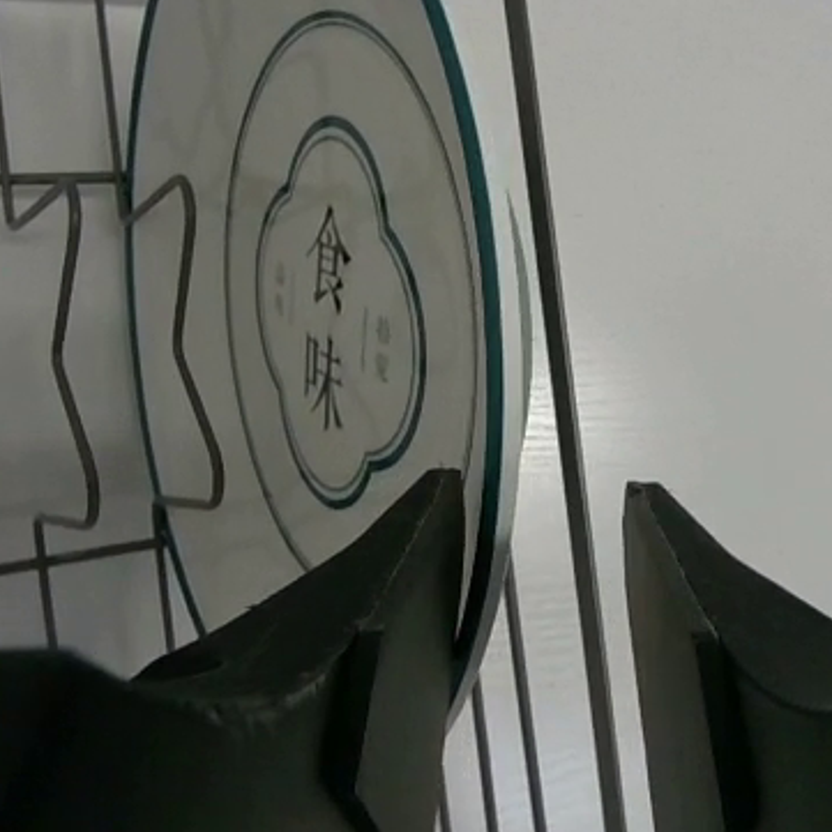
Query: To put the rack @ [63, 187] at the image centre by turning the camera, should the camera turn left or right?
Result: Left.
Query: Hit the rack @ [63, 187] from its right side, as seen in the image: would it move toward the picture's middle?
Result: No.
